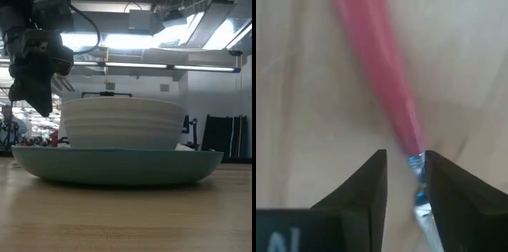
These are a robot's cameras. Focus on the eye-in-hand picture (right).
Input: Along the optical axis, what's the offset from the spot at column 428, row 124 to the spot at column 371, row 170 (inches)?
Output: about -1.4 inches
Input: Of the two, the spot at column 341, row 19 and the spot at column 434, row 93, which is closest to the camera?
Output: the spot at column 341, row 19
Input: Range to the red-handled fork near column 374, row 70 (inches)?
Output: about 3.9 inches
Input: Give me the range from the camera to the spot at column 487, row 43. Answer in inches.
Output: about 4.0 inches
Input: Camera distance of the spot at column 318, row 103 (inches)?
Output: about 4.1 inches
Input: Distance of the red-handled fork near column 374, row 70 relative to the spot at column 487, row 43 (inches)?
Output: about 2.1 inches
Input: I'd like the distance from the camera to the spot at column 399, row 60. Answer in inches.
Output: about 3.9 inches
